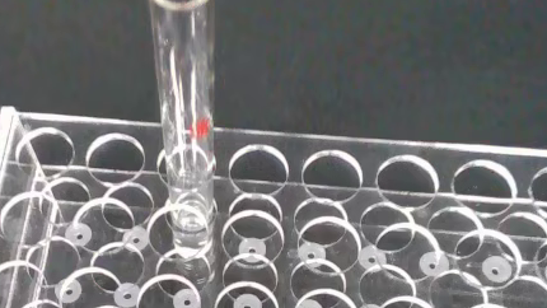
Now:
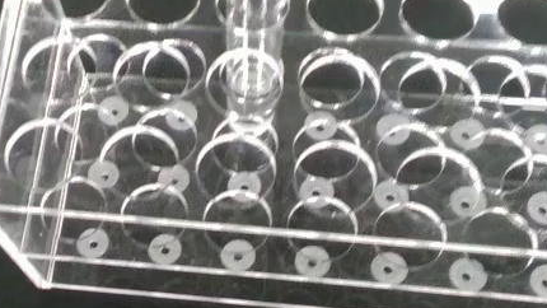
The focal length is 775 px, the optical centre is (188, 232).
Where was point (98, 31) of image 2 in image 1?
[65, 182]
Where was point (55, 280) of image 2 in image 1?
out of view
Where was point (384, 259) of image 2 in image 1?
out of view
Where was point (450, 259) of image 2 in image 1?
out of view
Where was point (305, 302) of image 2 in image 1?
out of view
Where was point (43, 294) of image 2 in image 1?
out of view
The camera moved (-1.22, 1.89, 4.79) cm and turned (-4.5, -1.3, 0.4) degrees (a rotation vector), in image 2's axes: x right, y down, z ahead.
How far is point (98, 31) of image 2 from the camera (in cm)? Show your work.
Same point in image 1: (65, 182)
Lens distortion: small
Without the rotation = (65, 182) rotated by (4.5, 1.3, -0.4) degrees = (81, 122)
Shift in y = 122 - 31 = 91 px
Pixels from centre = 122 - 232 = -110 px
Depth = (focal length × move down - pixels from centre × move ahead) / shift = (775 × 1.89 - (-110) × 4.79) / 91 = (1464.75 - (-526.9)) / 91 = 1991.65 / 91 = 21.9 cm
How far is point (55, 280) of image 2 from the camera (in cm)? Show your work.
Same point in image 1: out of view, so can't triangulate
Depth ≈ 25.4 cm
